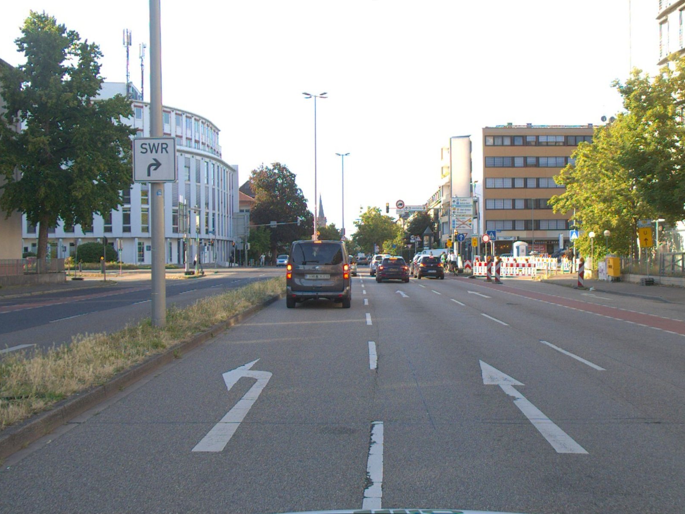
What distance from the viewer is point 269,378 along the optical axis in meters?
8.89

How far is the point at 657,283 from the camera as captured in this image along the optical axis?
32120mm

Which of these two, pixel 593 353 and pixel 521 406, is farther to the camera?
pixel 593 353

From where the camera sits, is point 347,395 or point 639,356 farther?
point 639,356

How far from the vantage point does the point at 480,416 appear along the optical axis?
263 inches

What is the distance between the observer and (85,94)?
134 ft

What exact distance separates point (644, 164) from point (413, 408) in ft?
87.2

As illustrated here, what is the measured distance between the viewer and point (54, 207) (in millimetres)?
45122

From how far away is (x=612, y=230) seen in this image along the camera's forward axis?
4195cm

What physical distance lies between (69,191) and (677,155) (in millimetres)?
32645

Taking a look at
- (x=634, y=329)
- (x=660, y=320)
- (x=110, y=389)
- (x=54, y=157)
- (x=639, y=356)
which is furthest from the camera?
(x=54, y=157)

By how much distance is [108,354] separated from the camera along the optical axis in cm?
899

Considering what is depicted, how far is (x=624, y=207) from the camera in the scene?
121 feet

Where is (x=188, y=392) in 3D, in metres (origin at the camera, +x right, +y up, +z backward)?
(-1.75, -1.47, -7.97)

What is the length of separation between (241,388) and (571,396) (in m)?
3.81

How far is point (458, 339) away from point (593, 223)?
3305cm

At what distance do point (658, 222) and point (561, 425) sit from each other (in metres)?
36.9

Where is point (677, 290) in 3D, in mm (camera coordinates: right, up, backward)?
(13779, -1322, -27927)

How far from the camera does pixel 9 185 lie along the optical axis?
40.0 meters

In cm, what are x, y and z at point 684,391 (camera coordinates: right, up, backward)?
(395, -148, -784)

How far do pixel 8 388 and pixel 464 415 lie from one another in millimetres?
4433

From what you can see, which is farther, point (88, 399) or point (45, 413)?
point (88, 399)

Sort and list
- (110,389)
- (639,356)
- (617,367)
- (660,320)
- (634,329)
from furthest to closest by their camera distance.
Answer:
(660,320) → (634,329) → (639,356) → (617,367) → (110,389)
